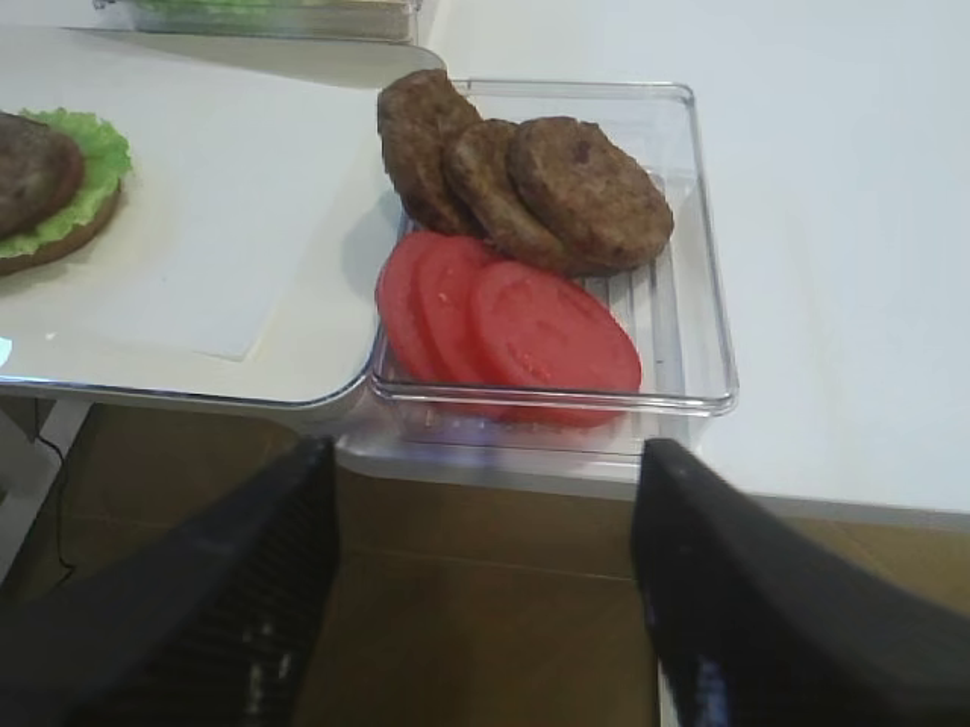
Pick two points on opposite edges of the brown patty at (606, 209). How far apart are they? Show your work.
Physical size ≈ 8.5 cm
Edges: (521, 124), (654, 256)
Size in the image = sqrt((654 - 521)^2 + (256 - 124)^2) = 187 px
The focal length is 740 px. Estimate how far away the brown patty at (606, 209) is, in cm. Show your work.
Distance = focal length * physical size / size in the image = 740 * 8.5 / 187 = 33.6 cm
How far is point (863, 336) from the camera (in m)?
0.34
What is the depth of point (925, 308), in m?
0.35
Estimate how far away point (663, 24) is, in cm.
49.2
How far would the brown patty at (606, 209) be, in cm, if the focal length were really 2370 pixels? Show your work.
Distance = focal length * physical size / size in the image = 2370 * 8.5 / 187 = 107.7 cm
